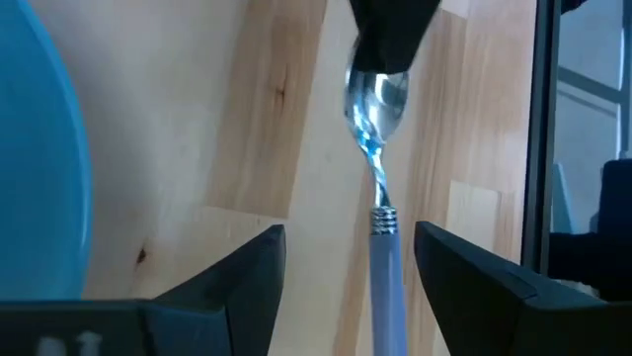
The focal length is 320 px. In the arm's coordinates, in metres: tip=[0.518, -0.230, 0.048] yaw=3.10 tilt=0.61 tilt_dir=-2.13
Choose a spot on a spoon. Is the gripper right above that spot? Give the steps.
Spoon: at (376, 90)
Going straight down, the gripper lands at: (311, 237)
Offset right in the picture ≈ 0.011 m
Offset up in the picture ≈ 0.053 m
Picture right, in the arm's axes = (cos(yaw), sin(yaw)) = (cos(3.10), sin(3.10)) = (-0.999, 0.042)
Picture up, in the arm's axes = (-sin(yaw), cos(yaw)) = (-0.042, -0.999)
Move = offset right * picture right + offset up * picture up = 0.011 * (-0.999, 0.042) + 0.053 * (-0.042, -0.999) = (-0.013, -0.052) m
Goal = tip + move = (0.518, -0.230) + (-0.013, -0.052) = (0.505, -0.282) m
Distance to move = sqrt((-0.013)^2 + (-0.052)^2) = 0.054 m
Lined up (within 0.02 m)? 0.054 >= 0.02, so no
